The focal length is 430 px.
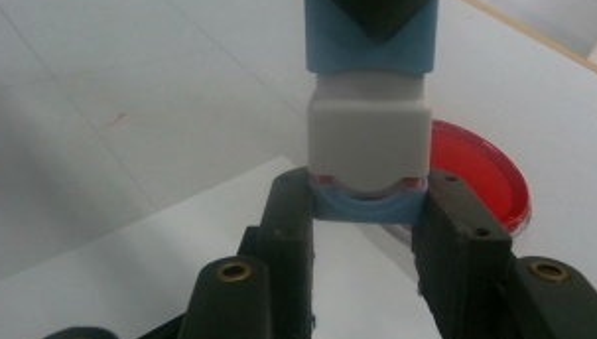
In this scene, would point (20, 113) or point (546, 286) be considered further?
point (20, 113)

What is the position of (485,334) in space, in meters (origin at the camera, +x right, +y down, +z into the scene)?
(0.033, 0.029, 0.072)

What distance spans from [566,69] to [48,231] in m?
0.390

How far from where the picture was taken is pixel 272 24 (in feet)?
0.964

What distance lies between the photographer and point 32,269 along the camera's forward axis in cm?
13.6

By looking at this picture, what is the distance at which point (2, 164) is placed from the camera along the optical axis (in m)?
0.164

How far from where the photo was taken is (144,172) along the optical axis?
6.83 inches

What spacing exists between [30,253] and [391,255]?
0.409 ft

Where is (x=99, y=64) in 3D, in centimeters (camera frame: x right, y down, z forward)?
(-9.9, -5.3, 22.1)

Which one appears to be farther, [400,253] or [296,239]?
[400,253]

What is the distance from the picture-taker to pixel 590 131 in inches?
11.04

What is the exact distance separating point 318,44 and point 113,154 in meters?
0.128

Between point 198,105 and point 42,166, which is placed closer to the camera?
point 42,166

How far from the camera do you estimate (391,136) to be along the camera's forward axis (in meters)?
0.083

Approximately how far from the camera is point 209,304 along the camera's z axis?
0.199 feet

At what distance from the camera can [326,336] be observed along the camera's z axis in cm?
13.6

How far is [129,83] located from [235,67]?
0.058 metres

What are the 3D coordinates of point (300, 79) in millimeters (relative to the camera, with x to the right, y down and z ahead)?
(2, -52, 248)

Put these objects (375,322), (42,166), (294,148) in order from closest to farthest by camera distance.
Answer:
(375,322)
(42,166)
(294,148)

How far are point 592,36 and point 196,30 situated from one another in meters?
1.592

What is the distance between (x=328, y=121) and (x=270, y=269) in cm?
3.0

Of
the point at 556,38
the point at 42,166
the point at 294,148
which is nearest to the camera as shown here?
the point at 42,166

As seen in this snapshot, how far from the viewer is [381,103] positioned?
81mm
